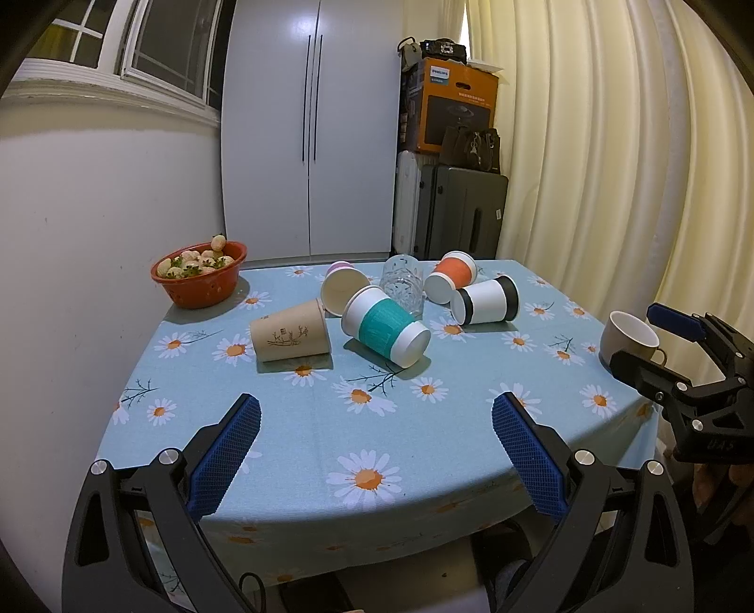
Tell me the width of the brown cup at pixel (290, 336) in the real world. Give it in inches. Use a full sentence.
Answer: Width-wise, the brown cup at pixel (290, 336) comes in at 2.3 inches.
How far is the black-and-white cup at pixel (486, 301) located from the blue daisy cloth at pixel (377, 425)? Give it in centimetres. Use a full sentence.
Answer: The blue daisy cloth at pixel (377, 425) lies at a distance from the black-and-white cup at pixel (486, 301) of about 24.2 centimetres.
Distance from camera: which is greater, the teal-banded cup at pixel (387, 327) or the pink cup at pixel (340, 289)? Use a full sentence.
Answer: Comparing the pink cup at pixel (340, 289) and the teal-banded cup at pixel (387, 327), the more distant object is the pink cup.
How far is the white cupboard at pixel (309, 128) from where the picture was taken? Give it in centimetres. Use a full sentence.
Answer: The distance between the lens and the white cupboard at pixel (309, 128) is 131.9 centimetres.
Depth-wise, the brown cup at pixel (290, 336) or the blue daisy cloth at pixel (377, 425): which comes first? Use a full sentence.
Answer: Of the brown cup at pixel (290, 336) and the blue daisy cloth at pixel (377, 425), the one in front from the camera's view is the blue daisy cloth.
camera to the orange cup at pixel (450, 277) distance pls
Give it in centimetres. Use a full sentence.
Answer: The depth of the orange cup at pixel (450, 277) is 46.2 centimetres.
